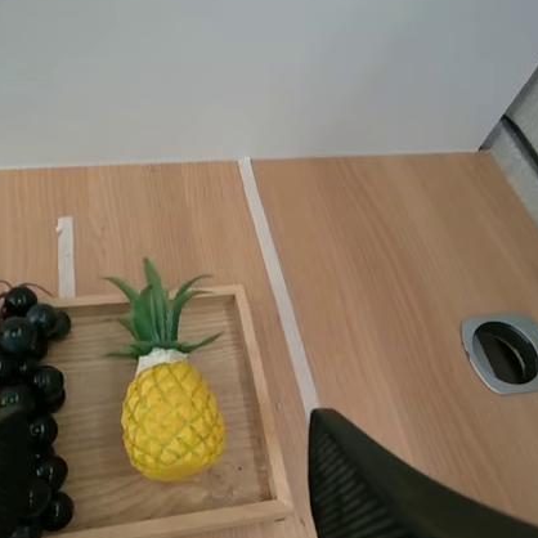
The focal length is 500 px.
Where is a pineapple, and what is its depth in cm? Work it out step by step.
Position in the image: (173, 418)
Edges: (161, 284), (175, 480)
Size in pixels = sqrt((175 - 161)**2 + (480 - 284)**2) = 196 px
Physical size ~ 11.4 cm
Depth = focal length * physical size / size in pixels = 500 * 11.4 / 196 = 29.1 cm
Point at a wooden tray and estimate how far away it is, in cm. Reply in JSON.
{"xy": [124, 507], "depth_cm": 29.6}
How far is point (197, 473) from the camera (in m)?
0.283
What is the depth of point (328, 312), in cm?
39.5
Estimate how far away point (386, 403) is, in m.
0.360
